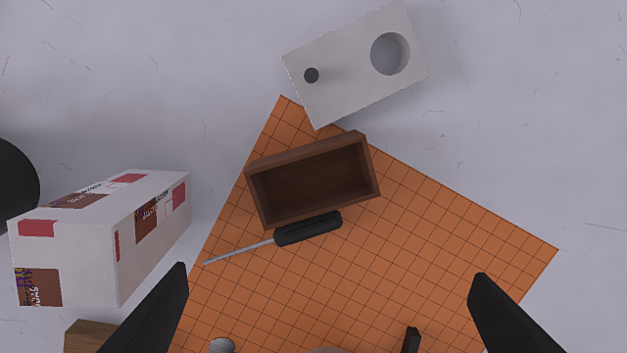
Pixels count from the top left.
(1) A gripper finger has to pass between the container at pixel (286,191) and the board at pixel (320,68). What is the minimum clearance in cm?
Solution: 1
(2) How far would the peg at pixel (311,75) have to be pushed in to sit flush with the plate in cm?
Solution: 1
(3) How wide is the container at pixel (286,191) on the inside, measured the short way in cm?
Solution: 3
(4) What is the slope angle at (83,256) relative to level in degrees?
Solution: 0
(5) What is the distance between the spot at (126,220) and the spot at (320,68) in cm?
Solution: 14
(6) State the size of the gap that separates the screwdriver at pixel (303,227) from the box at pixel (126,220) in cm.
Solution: 3
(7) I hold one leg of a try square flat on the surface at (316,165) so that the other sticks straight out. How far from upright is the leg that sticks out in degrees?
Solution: 0
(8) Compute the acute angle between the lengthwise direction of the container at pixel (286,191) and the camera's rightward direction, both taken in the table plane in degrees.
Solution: 17
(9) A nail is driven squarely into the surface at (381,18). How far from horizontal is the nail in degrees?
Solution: 90
